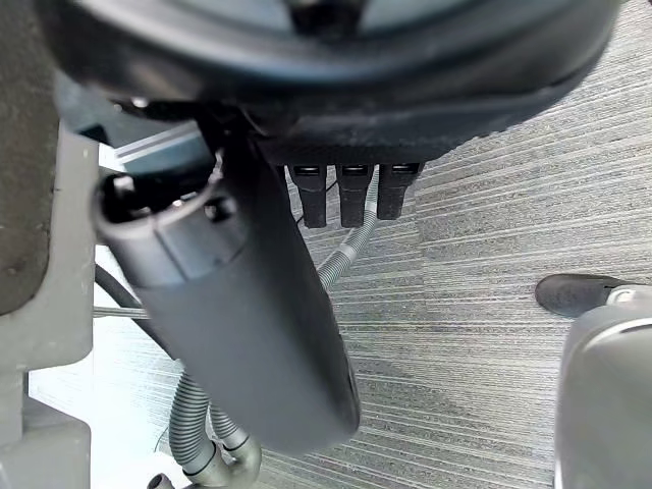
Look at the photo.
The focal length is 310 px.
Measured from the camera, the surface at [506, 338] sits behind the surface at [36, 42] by 372 millimeters.
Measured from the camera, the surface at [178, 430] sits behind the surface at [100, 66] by 326 millimeters.
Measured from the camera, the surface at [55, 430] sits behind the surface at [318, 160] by 71 millimeters.
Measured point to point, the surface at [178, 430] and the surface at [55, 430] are 241 millimeters apart.
